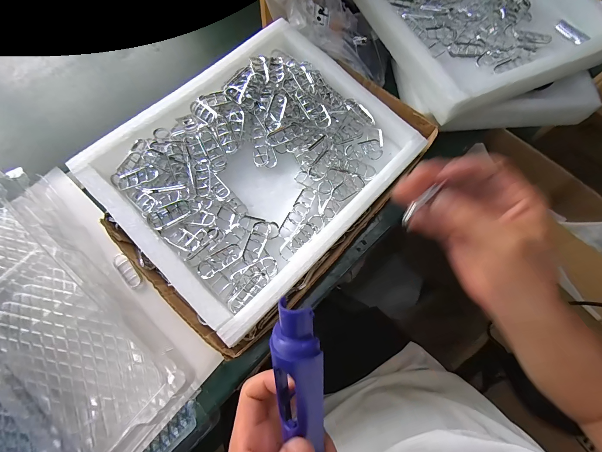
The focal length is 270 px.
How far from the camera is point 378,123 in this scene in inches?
15.10

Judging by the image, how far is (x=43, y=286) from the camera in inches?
11.54

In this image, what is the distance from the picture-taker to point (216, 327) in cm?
26.9

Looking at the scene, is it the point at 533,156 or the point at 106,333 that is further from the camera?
the point at 533,156

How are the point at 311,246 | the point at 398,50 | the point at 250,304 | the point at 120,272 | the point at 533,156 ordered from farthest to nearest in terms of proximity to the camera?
the point at 533,156 → the point at 398,50 → the point at 120,272 → the point at 311,246 → the point at 250,304

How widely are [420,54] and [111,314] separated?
0.497 m

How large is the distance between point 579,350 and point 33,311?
1.780ft

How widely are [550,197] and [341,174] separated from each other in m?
0.953

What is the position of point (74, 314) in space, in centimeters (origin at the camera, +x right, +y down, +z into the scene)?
(-23.6, 9.2, 28.5)

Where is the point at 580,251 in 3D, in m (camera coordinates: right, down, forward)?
(0.836, 0.075, 0.820)

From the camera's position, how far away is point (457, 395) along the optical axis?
1.300ft

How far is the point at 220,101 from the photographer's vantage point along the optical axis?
368mm

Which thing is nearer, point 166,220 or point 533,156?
point 166,220

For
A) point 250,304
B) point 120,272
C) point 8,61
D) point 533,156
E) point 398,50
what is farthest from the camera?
point 533,156

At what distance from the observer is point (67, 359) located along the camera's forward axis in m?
0.267

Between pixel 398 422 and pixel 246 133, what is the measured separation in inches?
15.94

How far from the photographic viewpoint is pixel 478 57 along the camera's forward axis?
39.5cm

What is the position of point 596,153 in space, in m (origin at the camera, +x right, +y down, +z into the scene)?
(1.223, -0.302, 1.137)

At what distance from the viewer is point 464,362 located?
54.8 cm

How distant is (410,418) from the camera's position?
0.328 m

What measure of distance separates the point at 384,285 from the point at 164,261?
1033mm

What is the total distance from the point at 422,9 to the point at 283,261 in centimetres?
43.6

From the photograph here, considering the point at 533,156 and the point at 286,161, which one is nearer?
the point at 286,161
